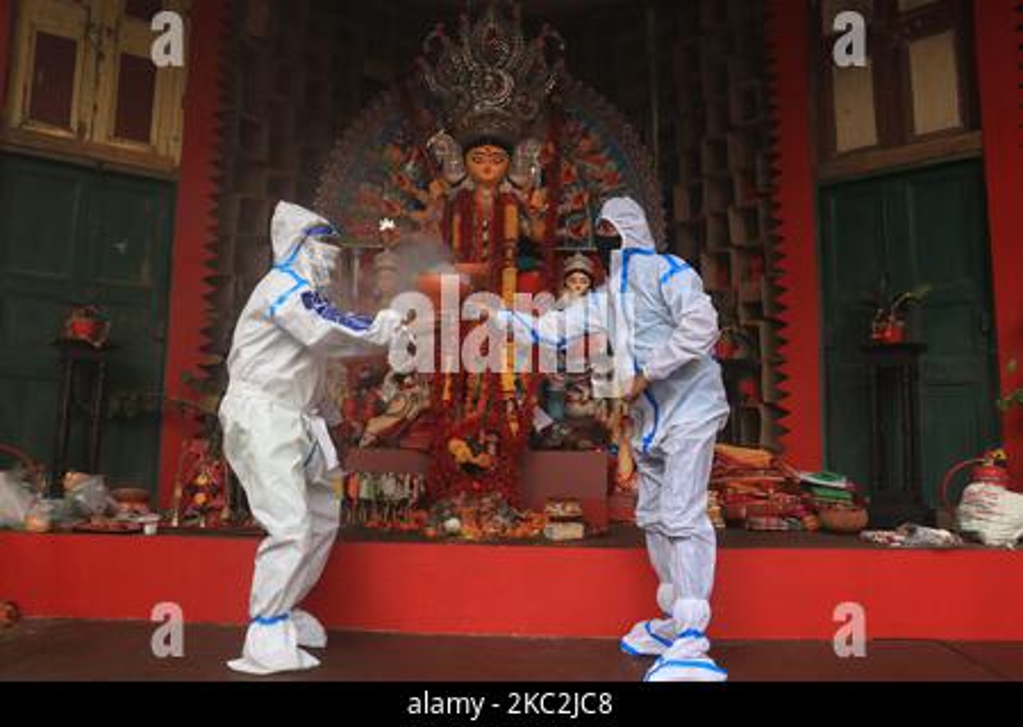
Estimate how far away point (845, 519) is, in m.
4.586
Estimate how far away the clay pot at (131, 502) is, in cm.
469.9
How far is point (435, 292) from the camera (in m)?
5.590
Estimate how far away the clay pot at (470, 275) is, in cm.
574.6
